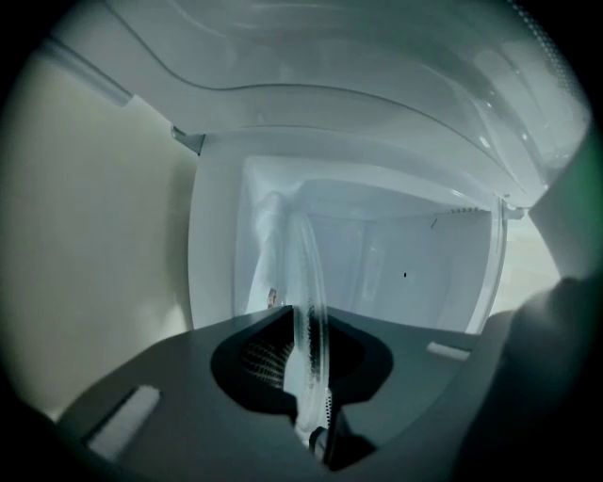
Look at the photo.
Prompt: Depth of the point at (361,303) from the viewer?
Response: approximately 291 millimeters

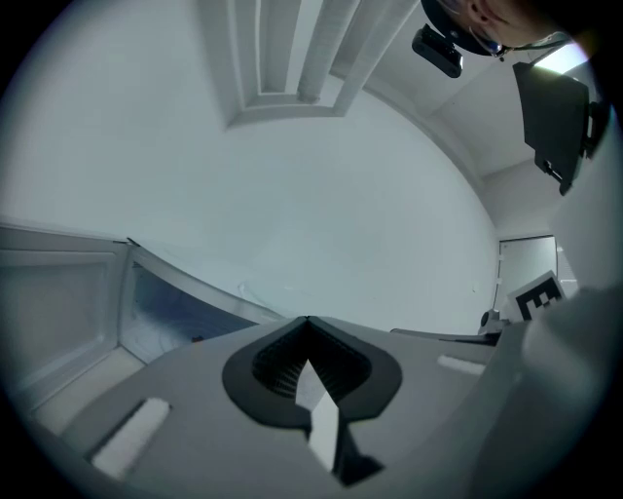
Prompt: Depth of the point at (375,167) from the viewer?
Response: approximately 719 millimeters

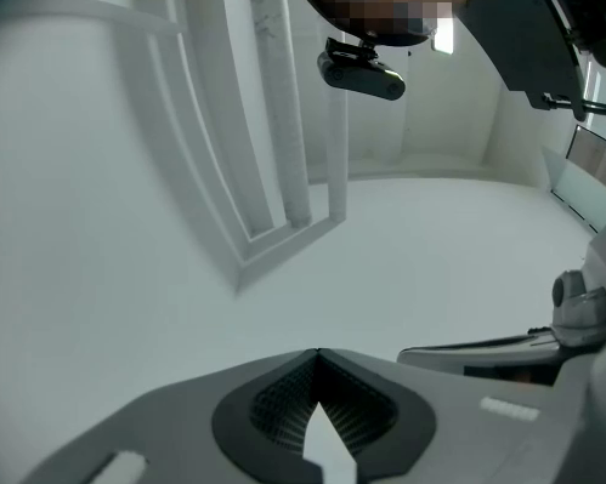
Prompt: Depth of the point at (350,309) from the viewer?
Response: approximately 577 millimeters

